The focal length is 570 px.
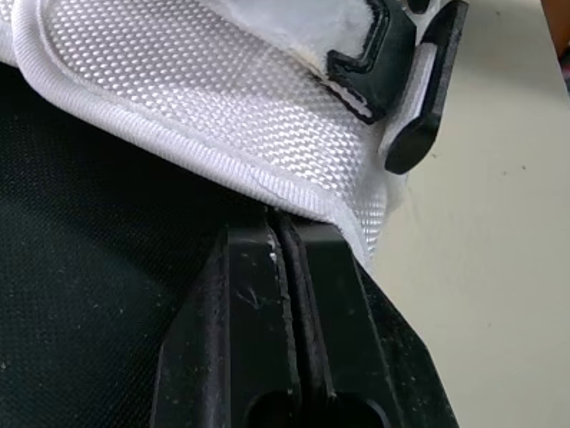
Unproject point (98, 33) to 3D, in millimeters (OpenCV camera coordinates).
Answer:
(-33, -32, 96)

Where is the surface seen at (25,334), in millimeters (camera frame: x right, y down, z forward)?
(-39, 18, 81)

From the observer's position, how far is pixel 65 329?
0.274 ft

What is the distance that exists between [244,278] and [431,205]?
88 millimetres

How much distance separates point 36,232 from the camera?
0.091 meters

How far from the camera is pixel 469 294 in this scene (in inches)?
5.18

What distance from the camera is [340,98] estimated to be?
0.335 feet

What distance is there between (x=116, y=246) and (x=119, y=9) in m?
0.043

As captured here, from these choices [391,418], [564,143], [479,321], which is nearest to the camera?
[391,418]

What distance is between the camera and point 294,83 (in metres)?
0.101

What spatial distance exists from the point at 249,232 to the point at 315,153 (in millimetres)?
23

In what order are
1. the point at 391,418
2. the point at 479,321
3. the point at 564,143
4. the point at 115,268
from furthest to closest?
the point at 564,143, the point at 479,321, the point at 115,268, the point at 391,418

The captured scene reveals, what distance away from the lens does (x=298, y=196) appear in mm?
92

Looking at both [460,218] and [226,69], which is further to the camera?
[460,218]

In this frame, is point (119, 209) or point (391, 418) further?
point (119, 209)

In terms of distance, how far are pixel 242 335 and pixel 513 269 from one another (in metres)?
0.099

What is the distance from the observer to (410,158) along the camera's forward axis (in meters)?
0.105

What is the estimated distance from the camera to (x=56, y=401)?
7.8cm

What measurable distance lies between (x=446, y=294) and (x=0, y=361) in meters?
0.092

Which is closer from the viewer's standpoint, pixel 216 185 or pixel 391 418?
pixel 391 418

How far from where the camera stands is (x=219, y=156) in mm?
91

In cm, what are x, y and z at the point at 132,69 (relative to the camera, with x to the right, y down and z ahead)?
(-2.7, -2.5, 9.5)
